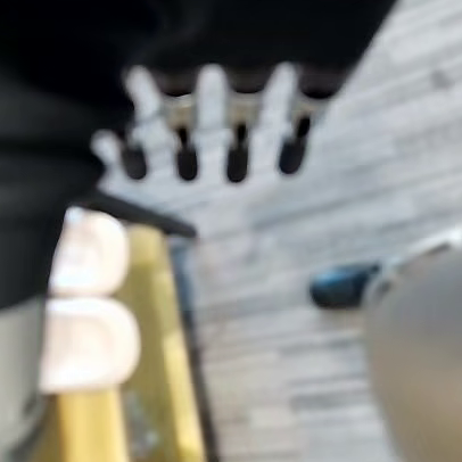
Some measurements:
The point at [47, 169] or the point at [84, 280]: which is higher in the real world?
point at [47, 169]

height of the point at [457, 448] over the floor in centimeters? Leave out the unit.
49.4

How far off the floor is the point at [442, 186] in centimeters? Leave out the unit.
0.0

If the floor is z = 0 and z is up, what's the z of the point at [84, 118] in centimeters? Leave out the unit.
58.5

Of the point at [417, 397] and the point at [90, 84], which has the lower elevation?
point at [417, 397]

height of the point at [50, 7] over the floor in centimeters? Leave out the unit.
59.6

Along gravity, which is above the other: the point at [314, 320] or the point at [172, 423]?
point at [172, 423]

